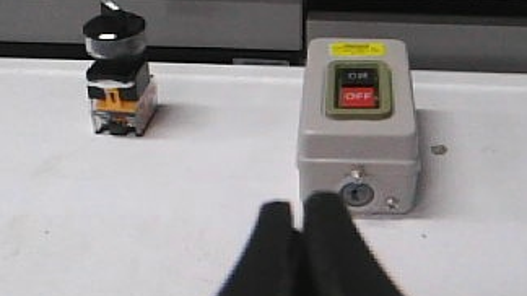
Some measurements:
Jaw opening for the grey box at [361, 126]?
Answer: Around 2.2 inches.
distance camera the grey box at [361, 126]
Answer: Around 15.0 inches.
